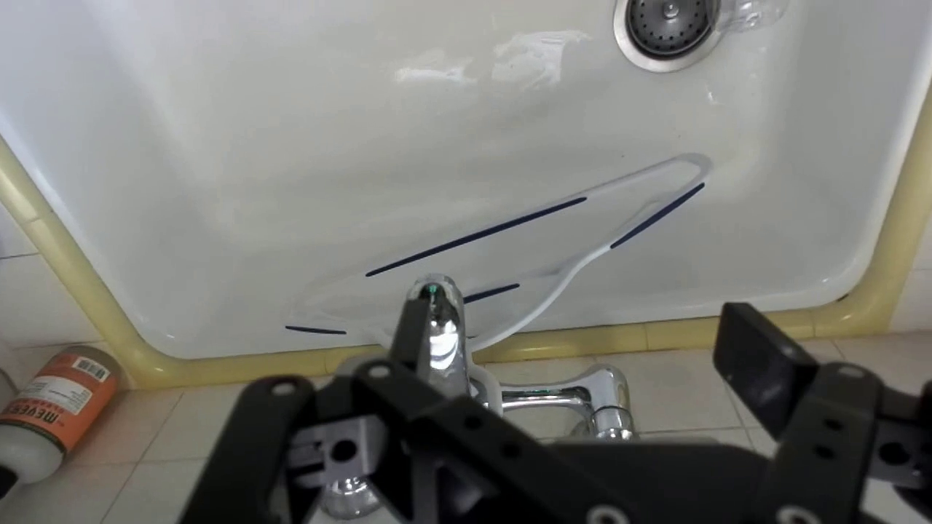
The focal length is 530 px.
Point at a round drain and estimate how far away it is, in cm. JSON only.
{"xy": [668, 22], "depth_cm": 52.9}
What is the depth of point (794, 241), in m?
0.537
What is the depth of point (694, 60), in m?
0.538
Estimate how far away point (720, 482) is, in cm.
8.6
